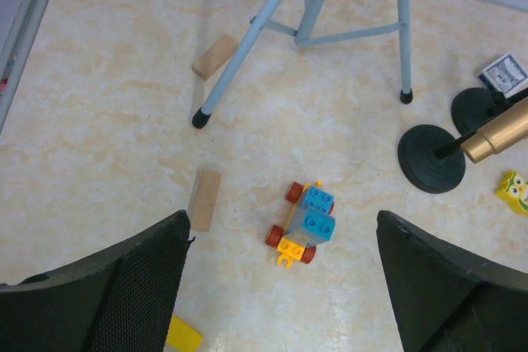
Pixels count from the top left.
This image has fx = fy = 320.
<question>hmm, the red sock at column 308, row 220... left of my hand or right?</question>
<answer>red sock not found</answer>
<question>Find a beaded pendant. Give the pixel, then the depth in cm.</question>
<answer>not visible</answer>
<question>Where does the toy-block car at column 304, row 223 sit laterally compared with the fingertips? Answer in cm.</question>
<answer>2.0 right</answer>
